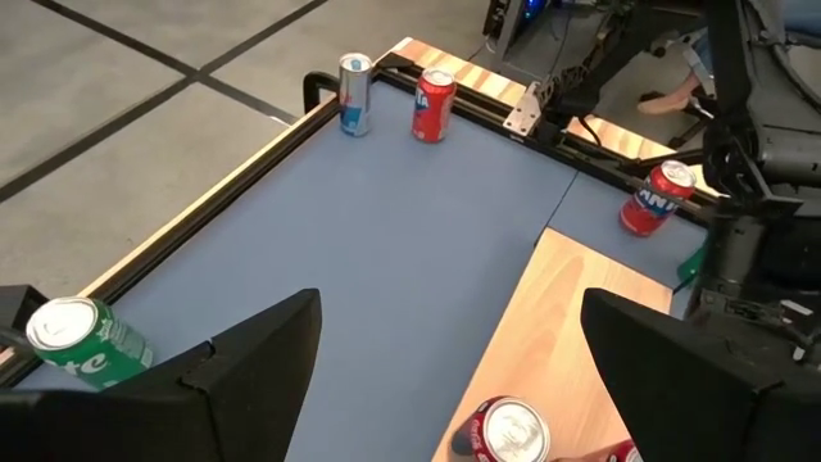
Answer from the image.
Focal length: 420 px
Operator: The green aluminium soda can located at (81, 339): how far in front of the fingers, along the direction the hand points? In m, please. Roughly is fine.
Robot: Around 0.22 meters forward.
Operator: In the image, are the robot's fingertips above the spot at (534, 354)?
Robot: Yes.
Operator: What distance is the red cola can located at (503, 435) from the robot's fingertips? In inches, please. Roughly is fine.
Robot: Looks like 11 inches.
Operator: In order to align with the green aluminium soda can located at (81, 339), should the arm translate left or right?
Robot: The green aluminium soda can located at (81, 339)? left.
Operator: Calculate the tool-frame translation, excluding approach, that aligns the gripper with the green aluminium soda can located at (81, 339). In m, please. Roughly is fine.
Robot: It's 0.31 meters left and 0.16 meters down in the gripper's frame.
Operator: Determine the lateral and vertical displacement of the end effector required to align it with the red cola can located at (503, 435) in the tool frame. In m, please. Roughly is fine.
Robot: The alignment correction needed for the red cola can located at (503, 435) in the gripper's frame is 0.06 meters right and 0.21 meters down.
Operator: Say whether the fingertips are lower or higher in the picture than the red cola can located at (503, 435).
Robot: In the picture, the fingertips appear higher than the red cola can located at (503, 435).
